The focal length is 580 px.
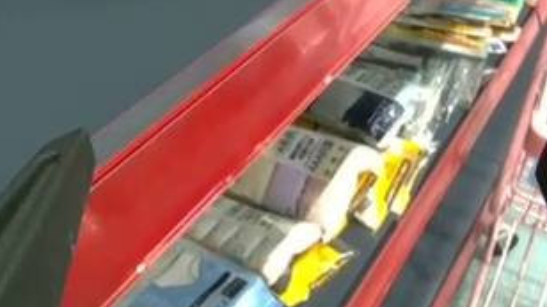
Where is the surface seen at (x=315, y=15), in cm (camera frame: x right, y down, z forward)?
(1.9, -6.8, 29.4)

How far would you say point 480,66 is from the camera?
1002 mm

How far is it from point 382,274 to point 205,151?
1.770 feet

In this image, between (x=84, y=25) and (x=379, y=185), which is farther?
(x=379, y=185)

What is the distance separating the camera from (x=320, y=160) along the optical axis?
0.745 meters

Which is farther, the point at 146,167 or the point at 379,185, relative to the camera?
the point at 379,185

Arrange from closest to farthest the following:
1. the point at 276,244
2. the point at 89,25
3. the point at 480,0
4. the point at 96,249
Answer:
1. the point at 96,249
2. the point at 89,25
3. the point at 276,244
4. the point at 480,0

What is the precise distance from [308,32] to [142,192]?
124 millimetres

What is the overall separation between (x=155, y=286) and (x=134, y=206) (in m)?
0.455

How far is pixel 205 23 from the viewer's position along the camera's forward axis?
10.56 inches

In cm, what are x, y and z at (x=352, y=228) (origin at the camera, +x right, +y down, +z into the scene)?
(9.5, 9.4, 74.6)

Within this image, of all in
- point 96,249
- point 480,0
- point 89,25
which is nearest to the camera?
point 96,249

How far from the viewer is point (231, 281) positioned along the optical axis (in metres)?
0.636

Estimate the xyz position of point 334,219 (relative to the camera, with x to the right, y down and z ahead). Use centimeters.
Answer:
(7.0, 8.0, 72.0)

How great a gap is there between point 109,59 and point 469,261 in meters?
1.162

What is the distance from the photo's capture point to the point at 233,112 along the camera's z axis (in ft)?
0.802

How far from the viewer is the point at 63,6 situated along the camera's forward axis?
0.947 feet

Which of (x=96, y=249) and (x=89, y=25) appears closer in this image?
(x=96, y=249)

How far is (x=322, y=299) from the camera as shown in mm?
670

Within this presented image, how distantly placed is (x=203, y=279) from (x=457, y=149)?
1.513 ft

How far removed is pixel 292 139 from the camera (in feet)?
2.534

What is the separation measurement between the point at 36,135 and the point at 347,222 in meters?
0.572

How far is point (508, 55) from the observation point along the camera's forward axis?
3.484 ft
